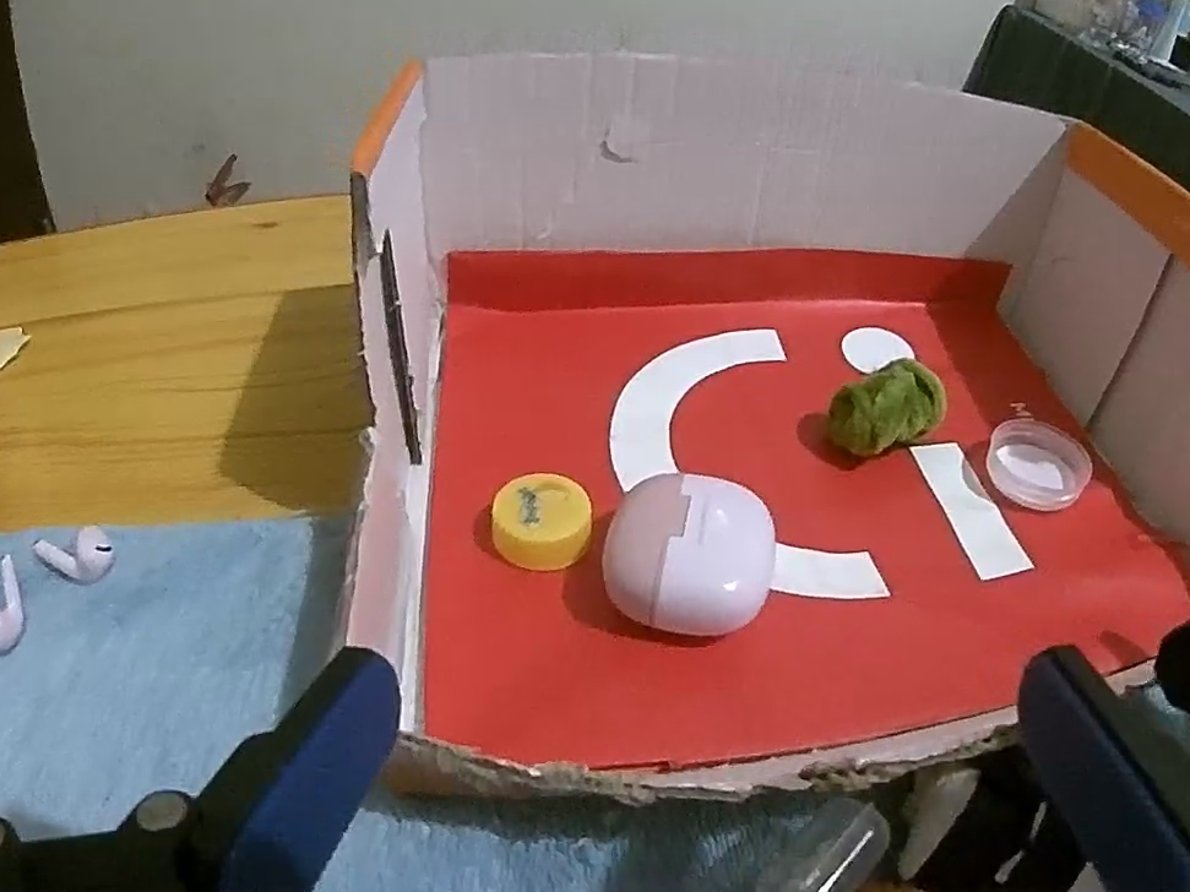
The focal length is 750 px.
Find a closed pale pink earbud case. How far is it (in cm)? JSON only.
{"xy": [691, 553], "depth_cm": 19.2}
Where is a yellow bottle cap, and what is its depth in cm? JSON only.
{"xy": [542, 522], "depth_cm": 21.0}
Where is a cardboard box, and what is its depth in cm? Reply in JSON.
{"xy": [707, 152], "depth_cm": 28.0}
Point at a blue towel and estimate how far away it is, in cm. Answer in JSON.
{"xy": [131, 691], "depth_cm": 15.9}
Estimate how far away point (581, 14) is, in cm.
107.9
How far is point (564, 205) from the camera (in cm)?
28.0
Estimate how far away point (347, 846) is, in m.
0.148
